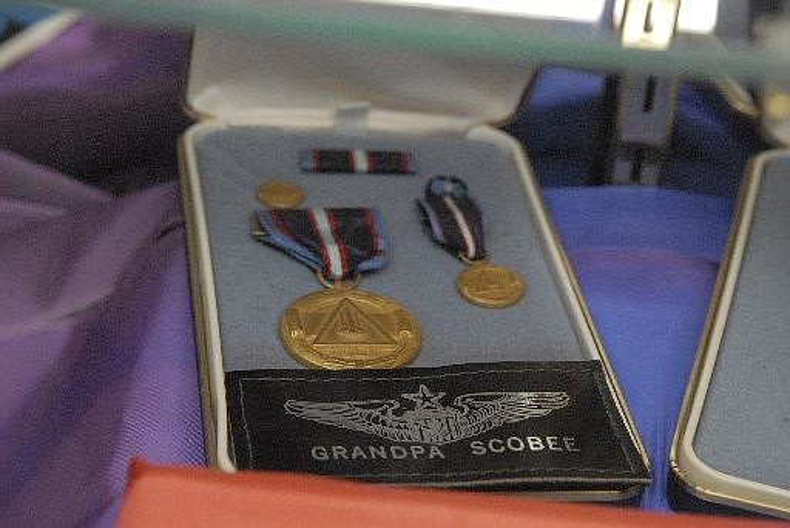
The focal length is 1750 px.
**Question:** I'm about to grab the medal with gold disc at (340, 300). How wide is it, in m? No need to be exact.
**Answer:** roughly 0.03 m

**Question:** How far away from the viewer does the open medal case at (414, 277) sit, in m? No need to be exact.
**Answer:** roughly 0.45 m

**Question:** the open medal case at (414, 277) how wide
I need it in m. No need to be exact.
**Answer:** roughly 0.10 m

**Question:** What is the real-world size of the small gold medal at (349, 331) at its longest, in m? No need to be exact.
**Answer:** roughly 0.03 m

